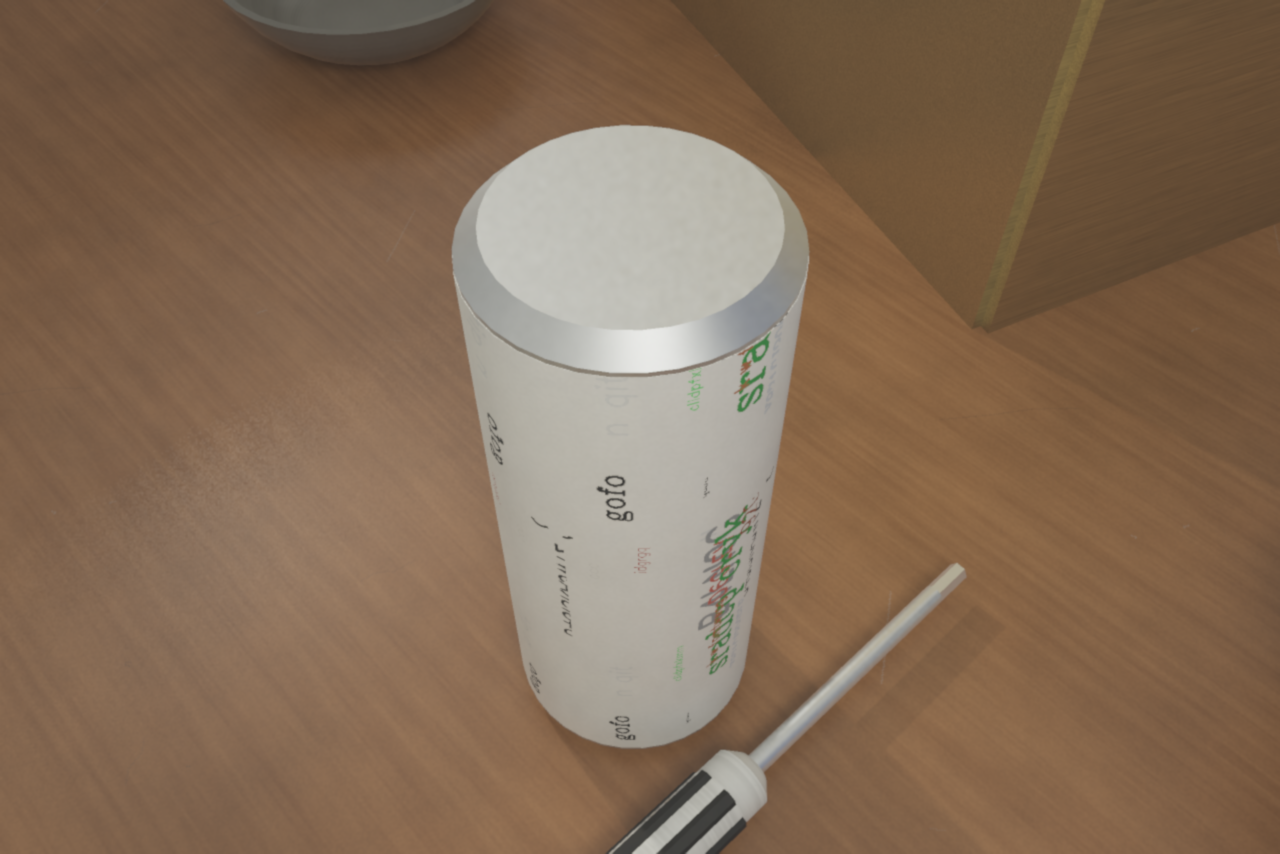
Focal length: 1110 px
Input: Of the two, pixel 118,162 and the can @ 631,413, which one is farther back?
a) pixel 118,162
b) the can @ 631,413
Output: a) pixel 118,162
Input: Compare the depth of pixel 719,829 and pixel 1188,503; which is closer to the camera?
a) pixel 719,829
b) pixel 1188,503
Output: a) pixel 719,829
Input: How far does pixel 802,738 lie from the point of view of this shot?
a) 38.0 centimeters
b) 25.3 centimeters
c) 16.8 centimeters
Output: b) 25.3 centimeters
Input: quick check: pixel 559,225 or pixel 1167,446 closer to cam?
a) pixel 559,225
b) pixel 1167,446
Output: a) pixel 559,225
Input: How far is pixel 558,334 from where the picture was taken?
a) 22.6 centimeters
b) 34.1 centimeters
c) 9.9 centimeters
d) 15.0 centimeters
Output: d) 15.0 centimeters
Input: Any idea how far the can @ 631,413 is from pixel 719,829?
a) 11.2 centimeters
b) 7.7 centimeters
c) 5.3 centimeters
d) 16.3 centimeters
Output: a) 11.2 centimeters
